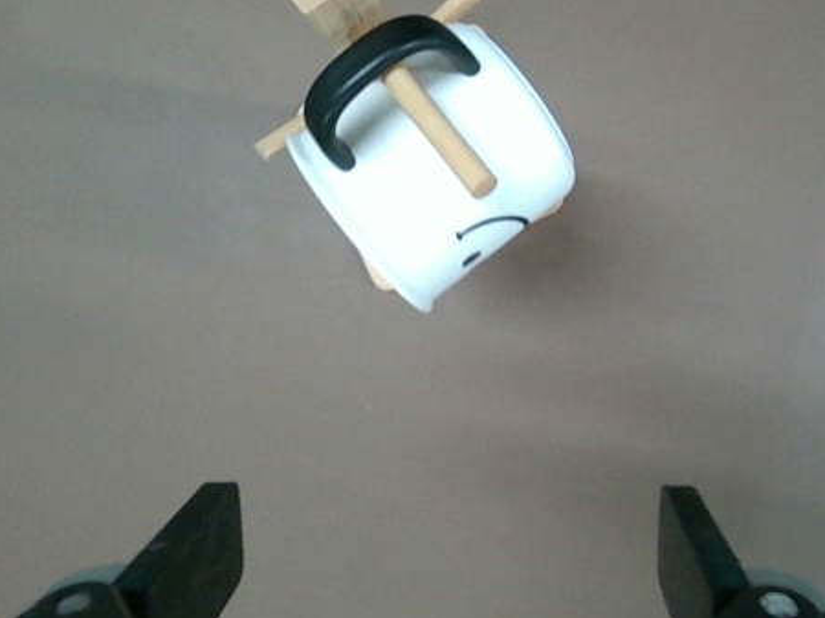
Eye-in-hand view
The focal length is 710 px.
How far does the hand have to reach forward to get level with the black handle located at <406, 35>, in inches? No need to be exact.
Around 3 in.
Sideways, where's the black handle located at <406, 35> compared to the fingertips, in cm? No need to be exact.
2 cm left.
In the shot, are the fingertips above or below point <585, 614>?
Above.
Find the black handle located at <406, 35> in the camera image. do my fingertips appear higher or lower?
Lower.
